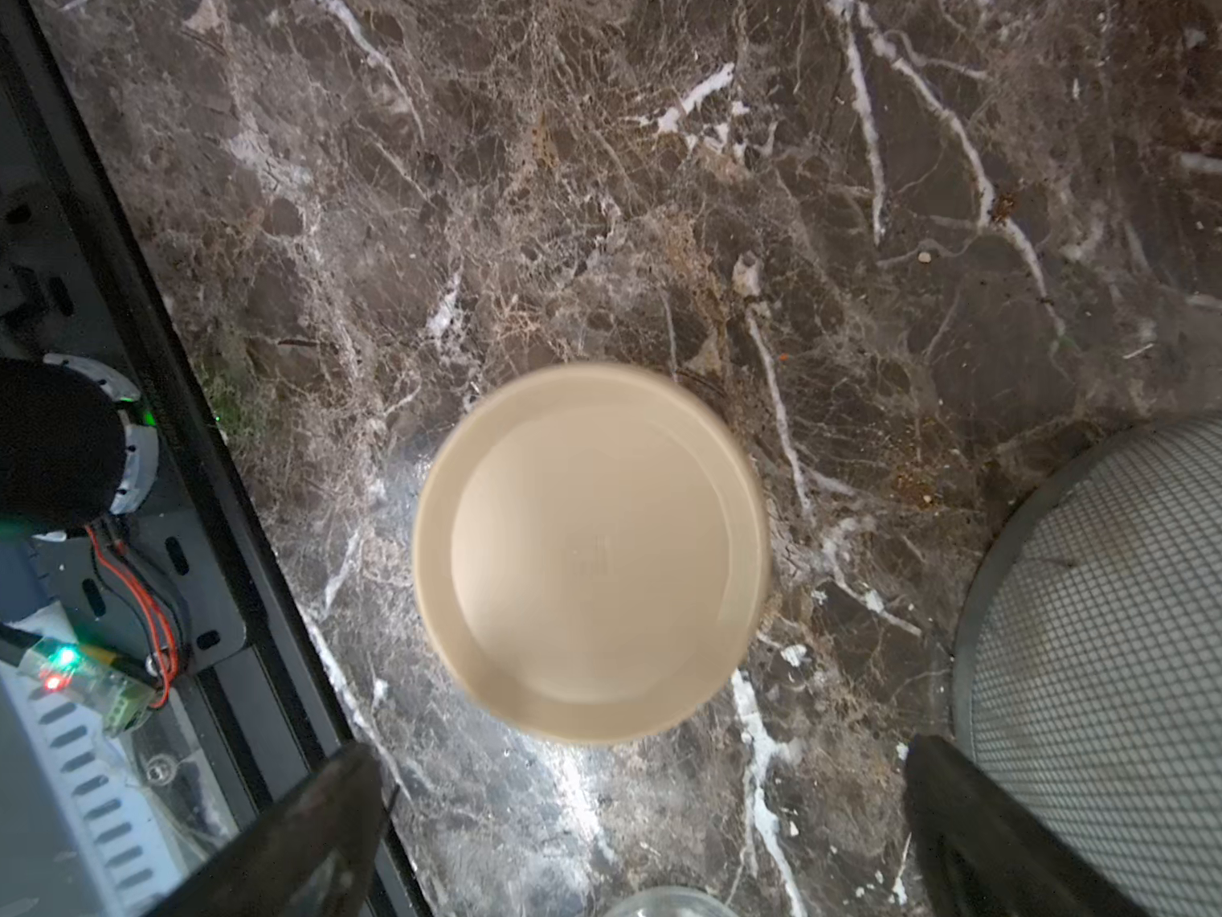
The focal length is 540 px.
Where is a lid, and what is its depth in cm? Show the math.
Position in the image: (590, 550)
Edge pixels: (413, 553), (771, 553)
Size in pixels = 771 - 413 = 358 px
Physical size ~ 7.9 cm
Depth = focal length * physical size / size in pixels = 540 * 7.9 / 358 = 11.9 cm
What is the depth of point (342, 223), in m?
0.23
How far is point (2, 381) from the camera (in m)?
0.18
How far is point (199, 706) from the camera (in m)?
0.24
